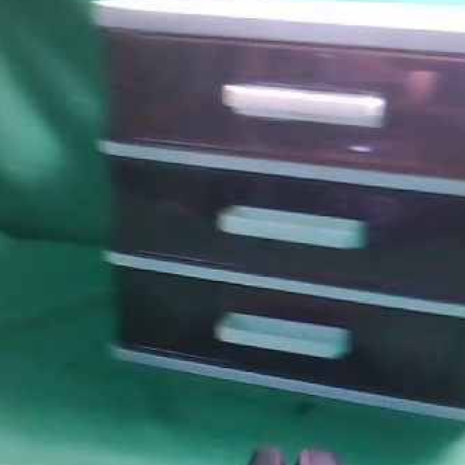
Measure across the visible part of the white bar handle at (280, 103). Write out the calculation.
Actual size ≈ 10.8 cm
Edge pixels: (221, 98), (384, 112)
Size in pixels = √((384 - 221)² + (112 - 98)²) = 164 px
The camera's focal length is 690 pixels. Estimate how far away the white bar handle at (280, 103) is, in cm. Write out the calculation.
Depth = focal length × actual size / size in pixels = 690 × 10.8 / 164 = 45.4 cm
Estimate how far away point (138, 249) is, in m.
0.516
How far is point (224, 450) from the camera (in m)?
0.465
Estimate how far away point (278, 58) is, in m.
0.435
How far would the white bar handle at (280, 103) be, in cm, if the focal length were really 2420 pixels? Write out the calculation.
Depth = focal length × actual size / size in pixels = 2420 × 10.8 / 164 = 159.4 cm
